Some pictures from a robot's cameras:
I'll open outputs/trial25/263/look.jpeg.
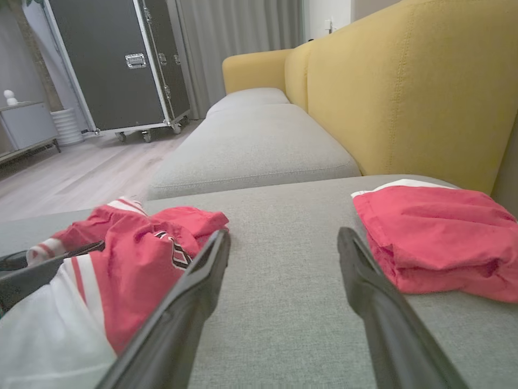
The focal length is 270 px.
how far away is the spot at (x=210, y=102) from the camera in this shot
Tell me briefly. Approximately 363cm.
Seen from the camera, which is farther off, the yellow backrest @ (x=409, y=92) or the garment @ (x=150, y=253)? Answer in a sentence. The yellow backrest is further.
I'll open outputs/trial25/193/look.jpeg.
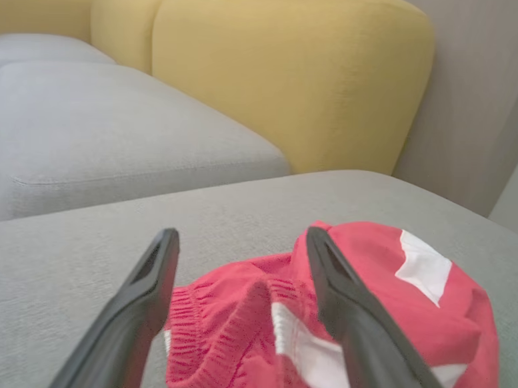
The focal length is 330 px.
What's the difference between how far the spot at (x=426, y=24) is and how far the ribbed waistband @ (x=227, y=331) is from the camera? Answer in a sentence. That's about 59cm.
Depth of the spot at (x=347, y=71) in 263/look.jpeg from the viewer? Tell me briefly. Estimated at 80cm.
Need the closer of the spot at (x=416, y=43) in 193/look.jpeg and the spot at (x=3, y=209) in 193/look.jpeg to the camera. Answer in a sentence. The spot at (x=3, y=209) in 193/look.jpeg is nearer.
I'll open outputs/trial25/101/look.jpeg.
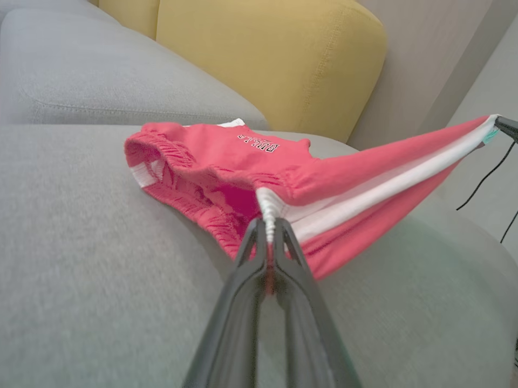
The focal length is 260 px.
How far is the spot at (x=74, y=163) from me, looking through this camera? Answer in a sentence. I'd say 23cm.
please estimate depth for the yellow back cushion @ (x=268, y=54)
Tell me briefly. Roughly 80cm.
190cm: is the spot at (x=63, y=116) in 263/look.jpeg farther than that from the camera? Yep.
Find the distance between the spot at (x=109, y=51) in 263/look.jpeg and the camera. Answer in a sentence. The spot at (x=109, y=51) in 263/look.jpeg sits about 238cm away.
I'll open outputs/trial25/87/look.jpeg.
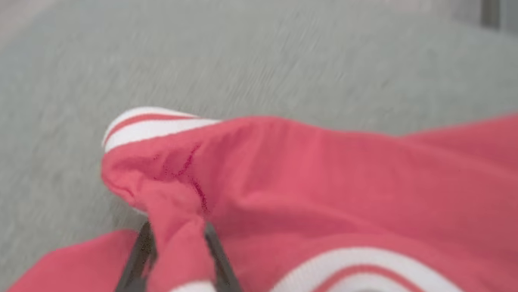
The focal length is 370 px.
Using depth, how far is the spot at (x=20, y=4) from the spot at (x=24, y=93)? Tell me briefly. 84cm
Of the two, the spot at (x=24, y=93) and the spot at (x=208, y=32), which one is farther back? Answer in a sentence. The spot at (x=208, y=32) is further away.
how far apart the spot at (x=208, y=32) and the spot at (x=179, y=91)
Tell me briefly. Close to 5cm.
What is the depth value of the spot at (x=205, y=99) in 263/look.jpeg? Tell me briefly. 362cm.
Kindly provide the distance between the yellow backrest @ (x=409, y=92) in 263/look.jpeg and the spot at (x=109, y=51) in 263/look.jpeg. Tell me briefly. Just about 260cm.
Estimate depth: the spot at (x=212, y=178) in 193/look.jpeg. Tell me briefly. 61cm.
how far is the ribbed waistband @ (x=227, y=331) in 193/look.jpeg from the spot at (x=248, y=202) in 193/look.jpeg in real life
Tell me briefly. ~25cm
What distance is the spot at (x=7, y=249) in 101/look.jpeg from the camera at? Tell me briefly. About 14cm from the camera.
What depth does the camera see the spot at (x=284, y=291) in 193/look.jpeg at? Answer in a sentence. I'd say 14cm.
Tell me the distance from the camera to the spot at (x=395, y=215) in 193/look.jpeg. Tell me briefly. Estimated at 43cm.
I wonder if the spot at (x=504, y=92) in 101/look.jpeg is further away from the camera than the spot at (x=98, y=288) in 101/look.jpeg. Yep.
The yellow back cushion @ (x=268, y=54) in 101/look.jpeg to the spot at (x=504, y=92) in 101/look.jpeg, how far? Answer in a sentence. It's about 76cm.
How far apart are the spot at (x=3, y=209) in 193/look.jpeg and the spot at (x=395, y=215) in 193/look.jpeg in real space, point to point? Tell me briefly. Around 55cm, point to point.
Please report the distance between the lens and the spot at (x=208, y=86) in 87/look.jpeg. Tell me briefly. Around 20cm.
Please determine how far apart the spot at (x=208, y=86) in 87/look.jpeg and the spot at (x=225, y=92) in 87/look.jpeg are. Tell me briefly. Roughly 1cm.
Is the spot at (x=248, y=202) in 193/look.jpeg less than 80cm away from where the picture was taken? Yep.
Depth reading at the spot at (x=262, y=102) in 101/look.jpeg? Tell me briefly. Estimated at 83cm.
